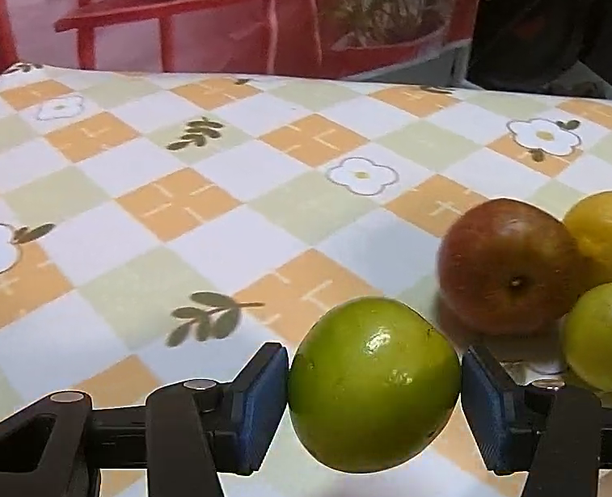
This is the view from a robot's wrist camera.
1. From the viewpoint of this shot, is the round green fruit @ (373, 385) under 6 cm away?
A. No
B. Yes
A. No
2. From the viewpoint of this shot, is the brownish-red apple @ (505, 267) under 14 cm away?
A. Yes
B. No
B. No
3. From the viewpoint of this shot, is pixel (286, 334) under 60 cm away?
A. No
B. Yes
B. Yes
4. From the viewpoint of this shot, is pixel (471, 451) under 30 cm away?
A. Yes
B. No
A. Yes
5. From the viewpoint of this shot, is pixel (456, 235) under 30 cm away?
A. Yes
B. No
A. Yes
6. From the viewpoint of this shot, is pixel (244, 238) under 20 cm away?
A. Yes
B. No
B. No
